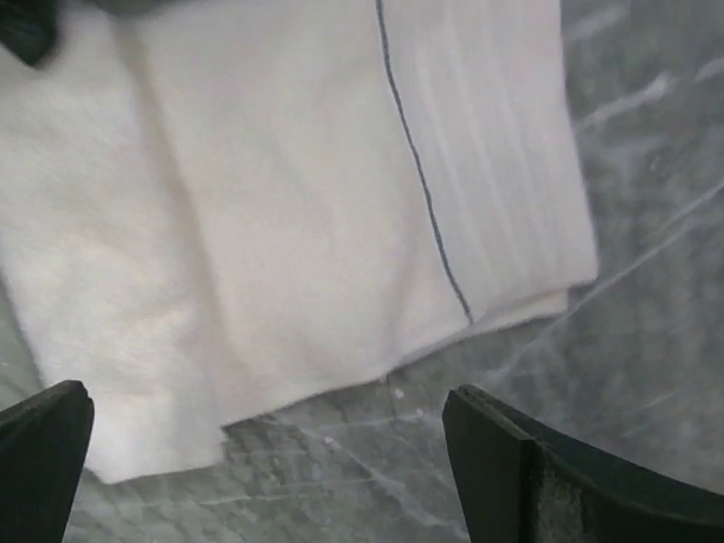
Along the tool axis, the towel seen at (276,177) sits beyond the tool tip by 0.110 m.
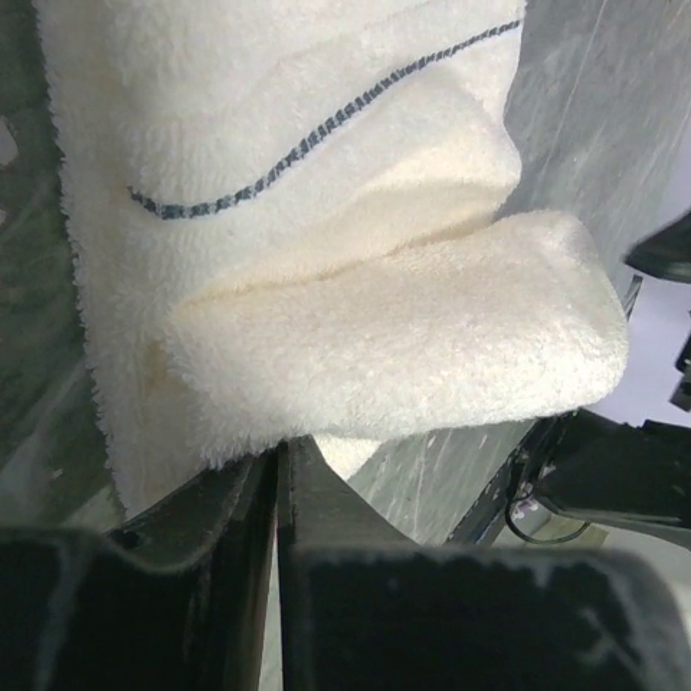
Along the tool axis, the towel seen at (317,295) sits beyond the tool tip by 0.016 m.
